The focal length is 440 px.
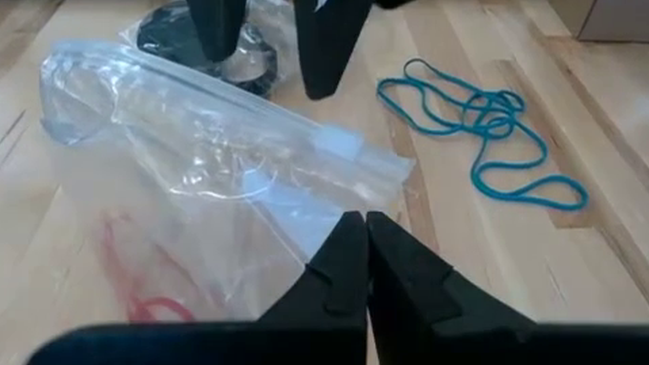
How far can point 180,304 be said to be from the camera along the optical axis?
0.741 feet

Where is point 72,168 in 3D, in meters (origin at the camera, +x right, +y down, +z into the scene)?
(-0.166, -0.009, 0.291)

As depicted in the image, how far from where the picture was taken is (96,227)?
10.23 inches

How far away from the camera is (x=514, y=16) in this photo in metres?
0.44

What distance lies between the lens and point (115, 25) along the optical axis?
16.41 inches

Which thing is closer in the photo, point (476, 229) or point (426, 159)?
point (476, 229)

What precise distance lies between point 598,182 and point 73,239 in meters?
0.33

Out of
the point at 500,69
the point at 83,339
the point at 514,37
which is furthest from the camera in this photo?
the point at 514,37

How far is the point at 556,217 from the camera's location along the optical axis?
0.27m

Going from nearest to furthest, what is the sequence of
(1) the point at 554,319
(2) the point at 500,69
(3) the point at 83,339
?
(3) the point at 83,339 → (1) the point at 554,319 → (2) the point at 500,69

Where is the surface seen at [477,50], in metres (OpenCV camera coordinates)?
(0.141, -0.121, 0.397)

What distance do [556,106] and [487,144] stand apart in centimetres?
8.1

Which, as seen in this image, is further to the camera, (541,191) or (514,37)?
(514,37)

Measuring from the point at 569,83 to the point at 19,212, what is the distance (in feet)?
1.37

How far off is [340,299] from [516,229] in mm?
227

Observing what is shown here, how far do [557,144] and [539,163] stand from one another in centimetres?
2.8

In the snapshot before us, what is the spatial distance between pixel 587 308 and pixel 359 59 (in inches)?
10.08

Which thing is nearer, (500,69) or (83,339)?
(83,339)

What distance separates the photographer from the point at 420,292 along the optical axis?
0.07 metres

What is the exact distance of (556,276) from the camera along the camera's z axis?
24.1 cm

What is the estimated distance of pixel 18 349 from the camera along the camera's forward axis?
213 millimetres

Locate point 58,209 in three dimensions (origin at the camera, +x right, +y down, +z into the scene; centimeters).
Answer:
(-16.1, 1.6, 26.9)

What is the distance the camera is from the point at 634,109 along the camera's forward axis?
1.124 feet
